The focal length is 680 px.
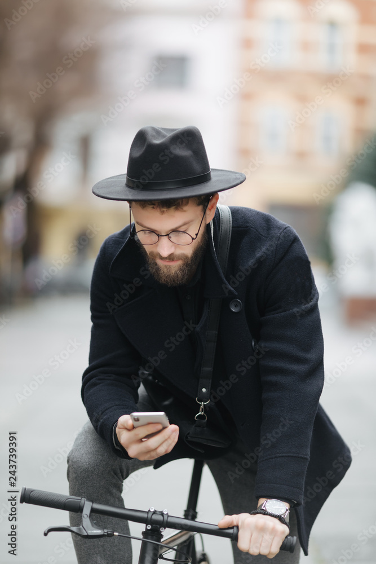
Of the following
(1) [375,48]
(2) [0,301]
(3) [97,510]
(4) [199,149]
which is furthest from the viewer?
(1) [375,48]

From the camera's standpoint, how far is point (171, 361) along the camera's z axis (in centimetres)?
224

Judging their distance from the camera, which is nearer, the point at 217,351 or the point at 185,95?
the point at 217,351

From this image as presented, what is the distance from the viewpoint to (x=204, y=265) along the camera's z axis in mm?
2225

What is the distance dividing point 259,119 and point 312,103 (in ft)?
9.04

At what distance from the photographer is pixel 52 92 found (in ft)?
69.4

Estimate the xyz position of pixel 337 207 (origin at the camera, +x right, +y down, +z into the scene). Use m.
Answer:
(4.03, -1.99, 18.17)

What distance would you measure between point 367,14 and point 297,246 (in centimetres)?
3507

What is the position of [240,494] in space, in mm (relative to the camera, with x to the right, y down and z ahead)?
(200, 803, 2549)

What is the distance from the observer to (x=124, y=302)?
7.63 feet

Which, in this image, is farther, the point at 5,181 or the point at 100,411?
the point at 5,181

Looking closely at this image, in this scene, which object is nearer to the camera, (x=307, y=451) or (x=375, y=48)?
(x=307, y=451)

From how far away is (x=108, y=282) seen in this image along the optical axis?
235cm

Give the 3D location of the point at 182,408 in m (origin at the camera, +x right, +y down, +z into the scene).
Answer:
(-0.02, 0.44, 2.37)

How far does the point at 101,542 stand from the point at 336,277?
59.8 feet

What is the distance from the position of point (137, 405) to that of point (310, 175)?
105 feet

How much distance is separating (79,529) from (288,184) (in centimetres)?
3253

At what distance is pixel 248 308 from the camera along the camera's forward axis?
7.36ft

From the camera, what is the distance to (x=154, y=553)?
74.2 inches

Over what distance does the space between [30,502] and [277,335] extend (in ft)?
2.90

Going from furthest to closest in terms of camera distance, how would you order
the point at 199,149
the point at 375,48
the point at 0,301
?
the point at 375,48, the point at 0,301, the point at 199,149

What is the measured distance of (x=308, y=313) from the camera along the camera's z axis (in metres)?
2.15

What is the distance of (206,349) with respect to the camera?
7.14ft
